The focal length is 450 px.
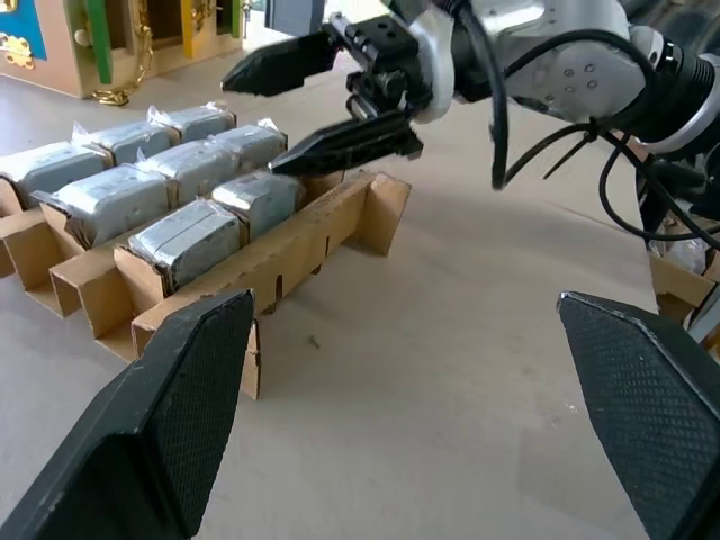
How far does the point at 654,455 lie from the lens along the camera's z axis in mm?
70

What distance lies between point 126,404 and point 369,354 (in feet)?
0.57

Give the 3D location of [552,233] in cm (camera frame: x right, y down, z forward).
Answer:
(15.7, -3.3, 36.2)

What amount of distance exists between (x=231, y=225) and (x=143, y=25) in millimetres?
349

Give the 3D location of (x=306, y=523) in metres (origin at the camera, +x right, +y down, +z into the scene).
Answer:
(-0.019, 0.090, 0.161)

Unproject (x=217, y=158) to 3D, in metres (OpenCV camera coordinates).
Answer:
(-0.080, -0.066, 0.252)

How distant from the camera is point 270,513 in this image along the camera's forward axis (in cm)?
16.1

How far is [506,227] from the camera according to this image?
35.5 cm

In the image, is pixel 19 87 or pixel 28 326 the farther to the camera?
pixel 19 87

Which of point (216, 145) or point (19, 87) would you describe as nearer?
point (216, 145)

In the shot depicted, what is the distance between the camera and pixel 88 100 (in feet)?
1.33

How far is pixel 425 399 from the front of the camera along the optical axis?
213mm

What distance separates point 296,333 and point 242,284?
4.5 cm

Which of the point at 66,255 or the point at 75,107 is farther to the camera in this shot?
the point at 75,107

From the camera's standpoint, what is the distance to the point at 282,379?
208 millimetres

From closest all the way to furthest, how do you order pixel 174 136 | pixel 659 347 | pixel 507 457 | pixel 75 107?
pixel 659 347
pixel 507 457
pixel 174 136
pixel 75 107

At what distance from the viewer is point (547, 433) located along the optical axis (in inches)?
8.24

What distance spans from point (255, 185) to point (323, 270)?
0.07 meters

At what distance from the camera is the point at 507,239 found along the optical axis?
341 millimetres

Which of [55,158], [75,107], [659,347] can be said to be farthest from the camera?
[75,107]

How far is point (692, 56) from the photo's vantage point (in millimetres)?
273

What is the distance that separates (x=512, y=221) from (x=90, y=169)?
0.30 meters

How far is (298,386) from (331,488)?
1.95 inches
